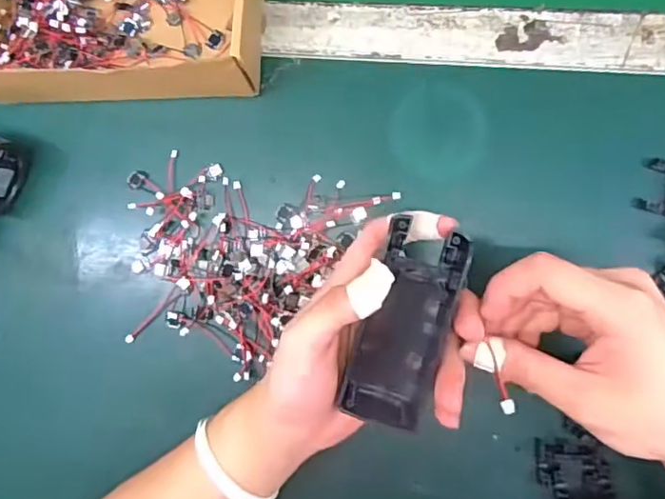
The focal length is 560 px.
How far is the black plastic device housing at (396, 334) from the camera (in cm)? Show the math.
Endpoints: (416, 213), (351, 416)
True span ≈ 11.5 cm
Apparent span = sqrt((416 - 351)^2 + (416 - 213)^2) = 213 px
Distance = focal length * true span / apparent span = 560 * 11.5 / 213 = 30.2 cm
